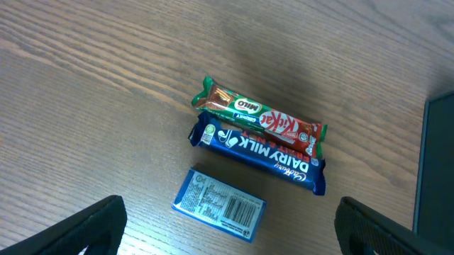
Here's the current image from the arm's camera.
Q1. If the arm jogs its gripper a bit to the right in the camera image, does that move it toward or away from the KitKat bar @ (296, 134)?
A1. Toward.

Q2. Compared with the barcode packet @ (224, 207), which side edge of the frame is the KitKat bar @ (296, 134) farther from, left or right?
A2. Left.

